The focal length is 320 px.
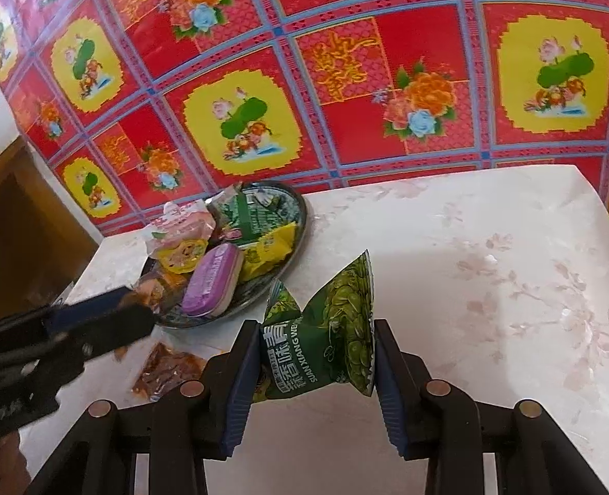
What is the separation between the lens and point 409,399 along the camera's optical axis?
0.073m

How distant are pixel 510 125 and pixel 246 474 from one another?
12.73 inches

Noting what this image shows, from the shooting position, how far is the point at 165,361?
0.218m

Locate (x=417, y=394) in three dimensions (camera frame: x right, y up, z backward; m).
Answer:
(0.030, -0.040, -0.075)

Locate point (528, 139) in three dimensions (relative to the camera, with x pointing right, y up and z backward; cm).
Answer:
(19.9, 9.7, -22.0)

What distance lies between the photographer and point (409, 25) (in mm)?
183

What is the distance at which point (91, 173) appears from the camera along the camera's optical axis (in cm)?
38.1

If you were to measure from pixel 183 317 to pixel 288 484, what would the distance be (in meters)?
0.152

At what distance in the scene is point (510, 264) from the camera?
0.168 meters

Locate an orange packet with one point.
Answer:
[162, 370]

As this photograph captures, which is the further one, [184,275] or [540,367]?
[184,275]

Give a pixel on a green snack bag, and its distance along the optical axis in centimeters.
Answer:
(332, 339), 10.2 centimeters

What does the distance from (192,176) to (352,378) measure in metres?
0.314

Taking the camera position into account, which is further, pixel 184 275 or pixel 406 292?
pixel 184 275

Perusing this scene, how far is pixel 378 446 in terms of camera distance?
13.3 cm

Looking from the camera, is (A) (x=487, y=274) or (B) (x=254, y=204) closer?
(A) (x=487, y=274)

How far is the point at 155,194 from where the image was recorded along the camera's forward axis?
38.4cm

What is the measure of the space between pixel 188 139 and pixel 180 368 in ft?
0.750

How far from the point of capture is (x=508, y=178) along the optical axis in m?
0.219

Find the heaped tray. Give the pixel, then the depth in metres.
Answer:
[299, 210], 0.267 metres
